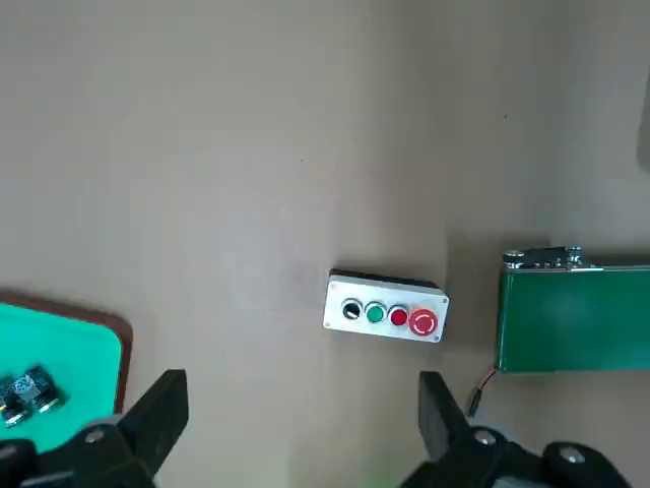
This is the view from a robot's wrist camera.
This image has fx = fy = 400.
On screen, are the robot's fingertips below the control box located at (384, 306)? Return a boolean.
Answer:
True.
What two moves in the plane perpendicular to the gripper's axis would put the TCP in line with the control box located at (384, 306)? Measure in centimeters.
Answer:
Move the gripper 8.2 centimeters right and 7.8 centimeters down.
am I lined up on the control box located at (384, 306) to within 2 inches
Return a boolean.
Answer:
false
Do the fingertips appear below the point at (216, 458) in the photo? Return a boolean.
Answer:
False.
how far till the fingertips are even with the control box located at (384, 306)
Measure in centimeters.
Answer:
About 38.9 centimeters, forward only.
